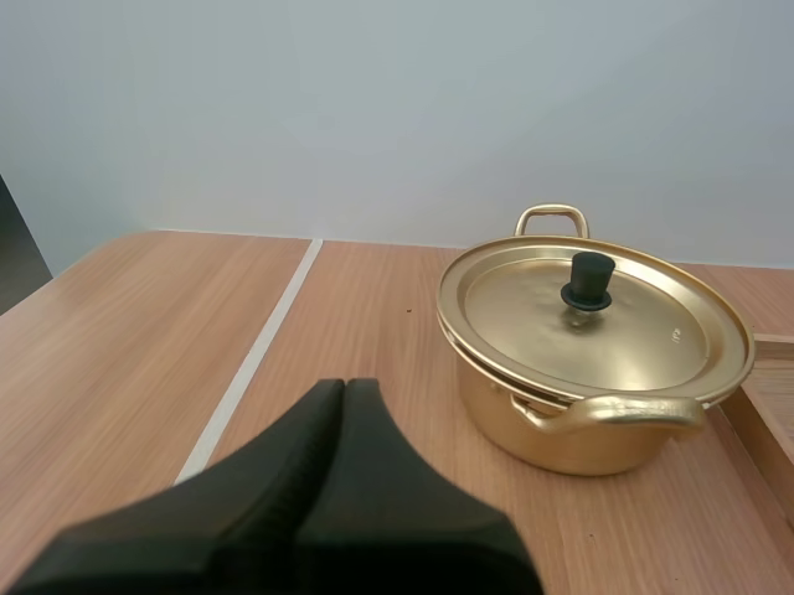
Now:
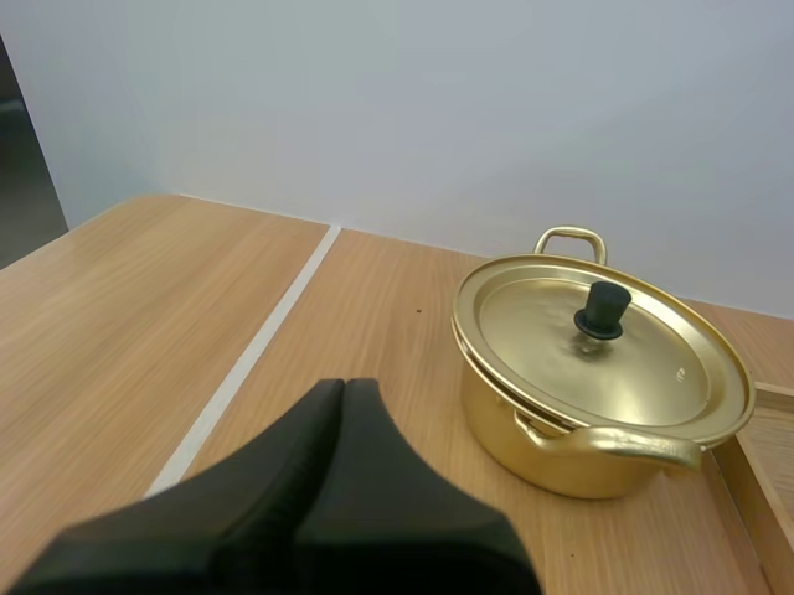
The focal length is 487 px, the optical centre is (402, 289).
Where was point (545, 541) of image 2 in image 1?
[561, 524]
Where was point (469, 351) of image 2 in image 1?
[457, 341]
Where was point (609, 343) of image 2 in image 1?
[600, 314]
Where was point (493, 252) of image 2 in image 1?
[477, 242]
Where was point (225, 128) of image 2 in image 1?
[193, 156]
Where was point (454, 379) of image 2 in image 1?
[452, 374]
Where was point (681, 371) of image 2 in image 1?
[677, 331]
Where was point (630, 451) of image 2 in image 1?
[629, 417]
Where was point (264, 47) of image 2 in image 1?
[220, 71]
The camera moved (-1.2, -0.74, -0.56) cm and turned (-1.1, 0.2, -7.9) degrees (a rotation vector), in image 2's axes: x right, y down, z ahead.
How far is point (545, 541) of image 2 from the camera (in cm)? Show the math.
In image 1: (561, 524)
Lens distortion: small
With the camera's turn undone = (561, 524) rotated by (1.1, -0.2, 7.9) degrees = (525, 532)
Parallax in x = 525 - 545 = -20 px
Pixels from centre = 525 - 402 = 123 px
Depth = (focal length · move right - pixels from centre · move ahead) / parallax = (487 · (-1.2) - 123 · (-0.56)) / (-20) = (-584.4 - (-68.88)) / (-20) = -515.52 / (-20) = 25.8 cm
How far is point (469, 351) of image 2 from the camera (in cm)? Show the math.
In image 1: (457, 341)
Lens distortion: small
With the camera's turn undone = (457, 341) rotated by (1.1, -0.2, 7.9) degrees = (448, 339)
Parallax in x = 448 - 469 = -21 px
Pixels from centre = 448 - 402 = 46 px
Depth = (focal length · move right - pixels from centre · move ahead) / parallax = (487 · (-1.2) - 46 · (-0.56)) / (-21) = (-584.4 - (-25.76)) / (-21) = -558.64 / (-21) = 26.6 cm
